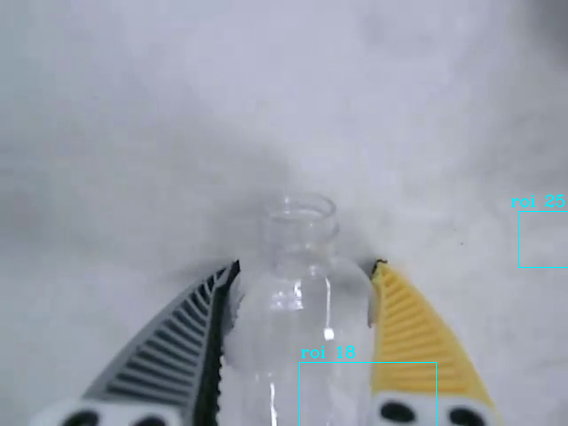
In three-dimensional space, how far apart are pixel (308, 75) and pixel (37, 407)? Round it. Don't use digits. Fifteen centimetres
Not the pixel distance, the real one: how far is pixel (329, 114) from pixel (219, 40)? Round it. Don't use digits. Three centimetres
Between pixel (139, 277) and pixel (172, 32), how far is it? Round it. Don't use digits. Seven centimetres
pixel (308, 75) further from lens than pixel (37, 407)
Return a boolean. False
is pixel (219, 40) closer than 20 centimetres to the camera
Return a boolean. True
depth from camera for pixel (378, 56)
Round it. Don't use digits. Ten centimetres
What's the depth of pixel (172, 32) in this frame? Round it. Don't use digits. Ten centimetres
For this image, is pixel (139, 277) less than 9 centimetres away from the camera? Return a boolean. False
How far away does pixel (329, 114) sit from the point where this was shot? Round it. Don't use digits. Eleven centimetres
